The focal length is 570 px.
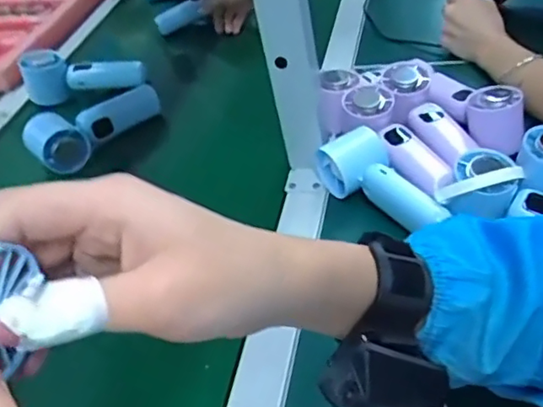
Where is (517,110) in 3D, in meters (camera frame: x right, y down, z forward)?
(0.232, -0.088, 0.520)

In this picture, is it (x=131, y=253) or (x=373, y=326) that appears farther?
(x=373, y=326)

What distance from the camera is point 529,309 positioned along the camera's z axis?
0.28 meters

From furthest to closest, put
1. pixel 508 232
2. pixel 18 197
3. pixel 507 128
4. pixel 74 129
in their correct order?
pixel 74 129 → pixel 507 128 → pixel 508 232 → pixel 18 197

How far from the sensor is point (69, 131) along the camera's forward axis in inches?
26.45

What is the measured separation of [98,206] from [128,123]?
1.706ft

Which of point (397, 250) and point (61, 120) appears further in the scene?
point (61, 120)

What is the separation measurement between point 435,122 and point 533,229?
0.942 feet

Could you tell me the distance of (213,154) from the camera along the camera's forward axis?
77.8 cm

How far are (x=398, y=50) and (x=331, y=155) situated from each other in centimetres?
29.6

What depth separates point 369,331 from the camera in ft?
0.90

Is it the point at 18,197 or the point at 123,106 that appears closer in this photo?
the point at 18,197

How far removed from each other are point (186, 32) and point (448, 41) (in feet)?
1.29

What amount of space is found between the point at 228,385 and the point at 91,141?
0.44m

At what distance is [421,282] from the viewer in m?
0.28

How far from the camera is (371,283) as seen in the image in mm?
266

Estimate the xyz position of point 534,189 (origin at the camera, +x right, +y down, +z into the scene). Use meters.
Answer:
(0.223, -0.012, 0.463)

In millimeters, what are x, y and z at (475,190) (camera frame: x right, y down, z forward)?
(167, -11, 451)

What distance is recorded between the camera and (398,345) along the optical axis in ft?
0.89

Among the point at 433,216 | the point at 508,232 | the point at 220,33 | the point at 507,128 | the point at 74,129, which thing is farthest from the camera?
the point at 220,33

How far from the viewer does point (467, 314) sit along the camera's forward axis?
0.28 meters

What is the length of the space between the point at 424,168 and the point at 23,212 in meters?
0.40

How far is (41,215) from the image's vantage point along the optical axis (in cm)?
20.3
